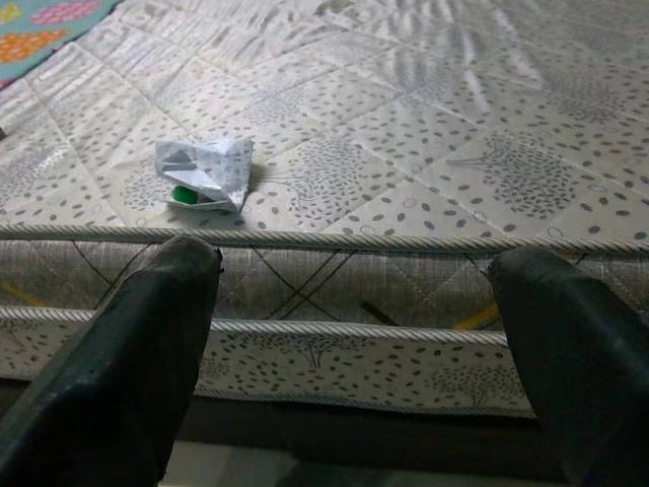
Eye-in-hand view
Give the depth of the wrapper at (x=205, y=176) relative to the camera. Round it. 0.29 m.
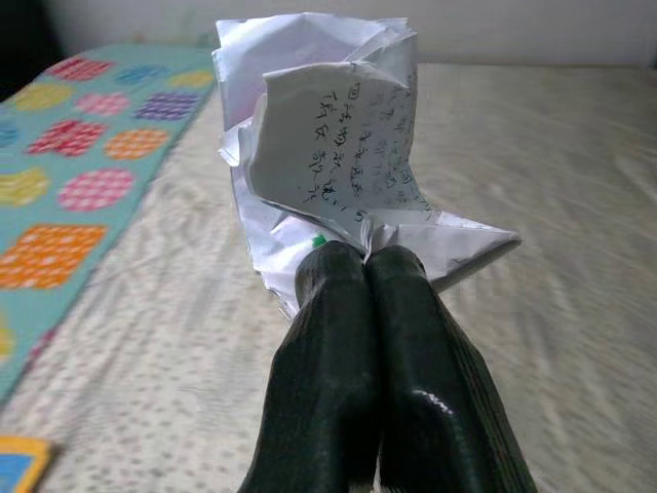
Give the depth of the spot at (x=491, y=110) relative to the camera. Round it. 0.96 m.
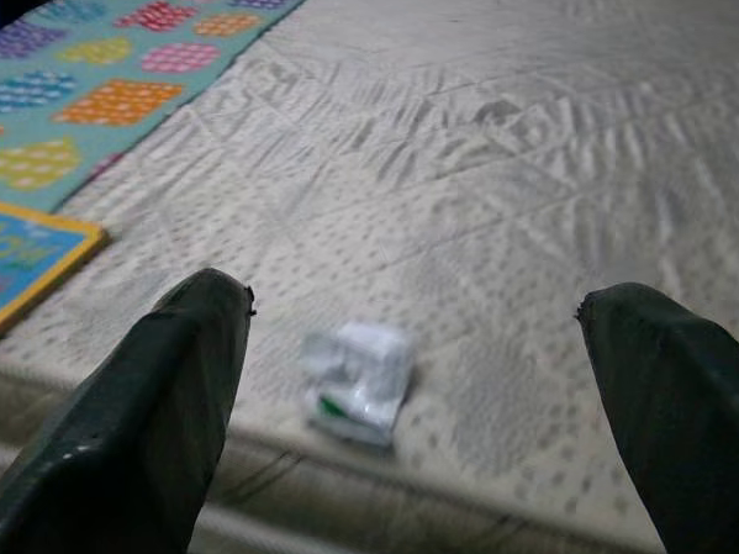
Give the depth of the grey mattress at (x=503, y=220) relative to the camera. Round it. 0.48 m.
